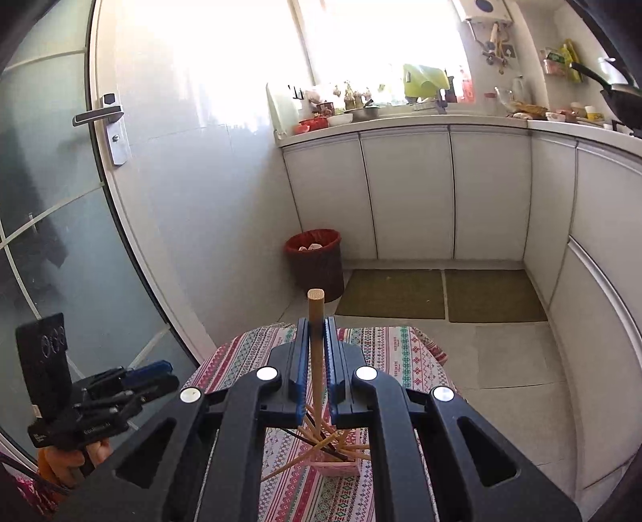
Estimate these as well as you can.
### does the single chopstick at (316, 341) sit closer to the lens than the holder at (340, 468) does
Return a boolean.
true

### Pick the nearer of the point at (141, 443) and the point at (458, 302).
point at (141, 443)

### What distance is the point at (108, 251) from the camera at? Give it in cm. Leave out the unit.
37.1

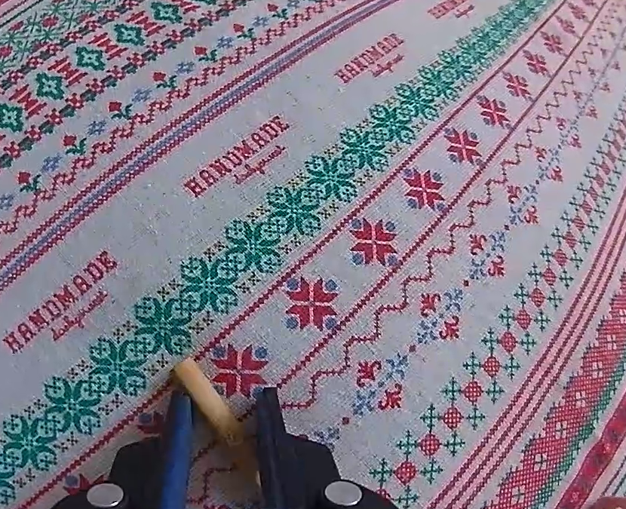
### What distance is the patterned tablecloth at (97, 216) from the camera at? Give it in cm. Leave out the unit.
12.9

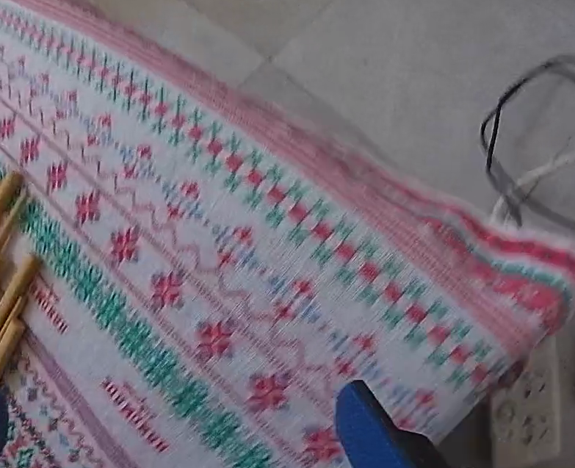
### What distance is the power strip at (526, 409) from the camera at? Give it in cm. Leave out the unit.
32.6

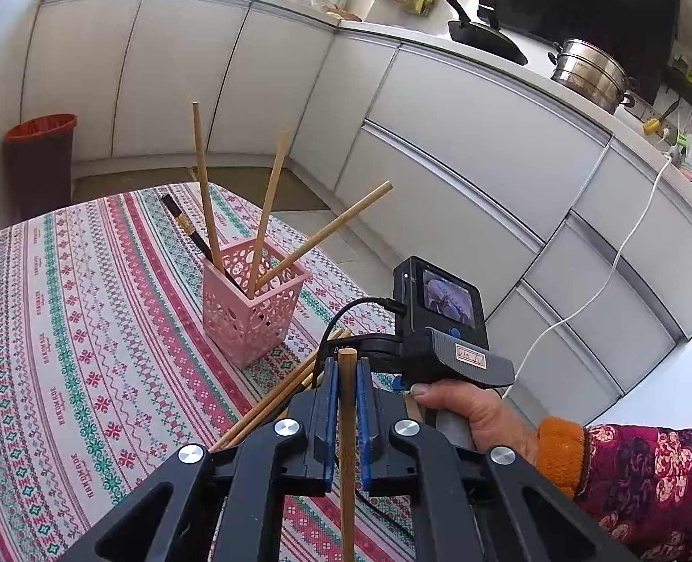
### What distance is the tapered wooden chopstick at (346, 465) from the camera at? Give it in cm. Leave out the unit.
11.4

